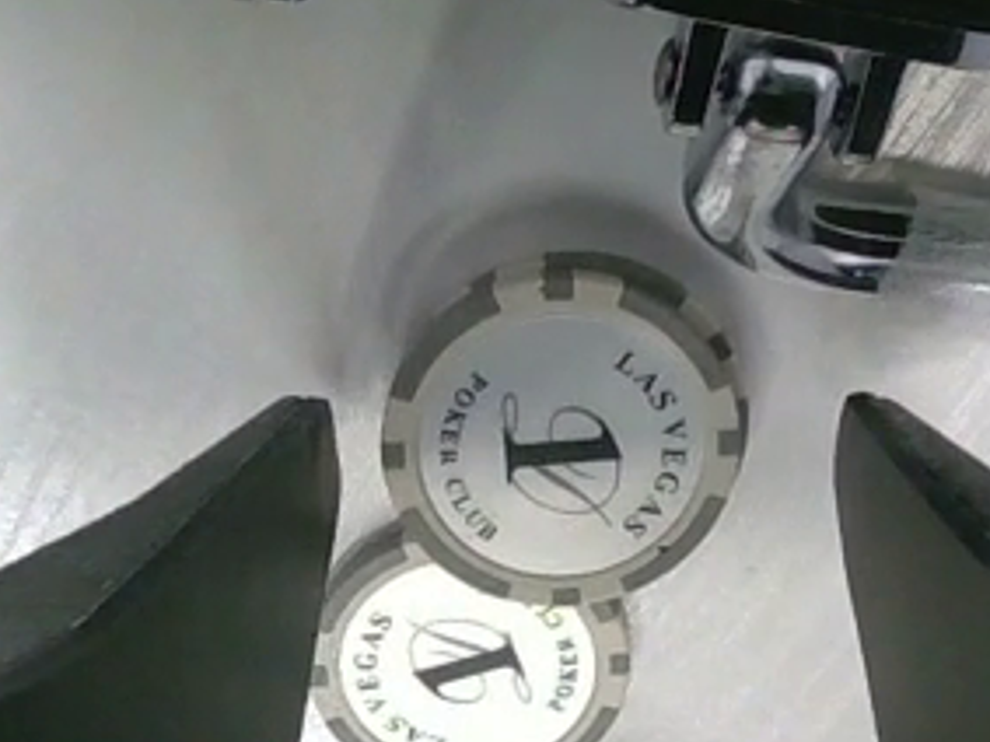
width of the grey-and-white round poker chip at pixel x=564, y=421? Use cm. Number only. 4.4
Tell me how far into the scene the grey-and-white round poker chip at pixel x=564, y=421 sits, measured from the camera. Use cm. Number only. 15.7
